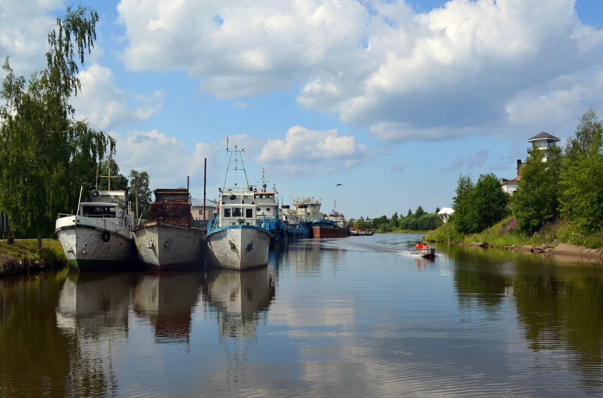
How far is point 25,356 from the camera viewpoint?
12.3 meters

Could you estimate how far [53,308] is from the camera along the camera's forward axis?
18969 mm

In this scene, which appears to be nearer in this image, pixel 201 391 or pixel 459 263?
pixel 201 391

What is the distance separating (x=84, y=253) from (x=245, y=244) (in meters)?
9.22

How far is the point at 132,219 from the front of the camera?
37750 mm

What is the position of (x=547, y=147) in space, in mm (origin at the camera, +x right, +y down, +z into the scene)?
(36716, -7635, 79375)

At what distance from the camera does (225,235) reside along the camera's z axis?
3166 centimetres

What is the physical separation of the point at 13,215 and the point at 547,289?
1125 inches

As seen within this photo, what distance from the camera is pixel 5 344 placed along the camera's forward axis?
13430 mm

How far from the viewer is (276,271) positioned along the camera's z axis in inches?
1339

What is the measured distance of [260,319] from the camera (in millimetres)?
16859

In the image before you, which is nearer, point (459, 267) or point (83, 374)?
point (83, 374)

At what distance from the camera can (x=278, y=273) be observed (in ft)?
106

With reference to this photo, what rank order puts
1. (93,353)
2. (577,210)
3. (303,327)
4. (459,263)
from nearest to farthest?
(93,353) < (303,327) < (459,263) < (577,210)

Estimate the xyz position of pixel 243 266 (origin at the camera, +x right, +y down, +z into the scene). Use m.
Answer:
(-3.60, 4.21, 33.03)

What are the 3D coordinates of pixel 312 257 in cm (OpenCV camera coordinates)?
(95, 515, 4669)

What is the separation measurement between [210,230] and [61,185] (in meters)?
9.62

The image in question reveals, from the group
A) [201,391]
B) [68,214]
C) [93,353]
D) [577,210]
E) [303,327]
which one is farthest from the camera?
[577,210]

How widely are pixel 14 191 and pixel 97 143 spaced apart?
615 centimetres

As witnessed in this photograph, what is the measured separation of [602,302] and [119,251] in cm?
2591

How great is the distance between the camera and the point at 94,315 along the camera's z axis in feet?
58.3

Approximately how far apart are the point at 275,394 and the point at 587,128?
213 feet

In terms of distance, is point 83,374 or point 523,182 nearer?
point 83,374
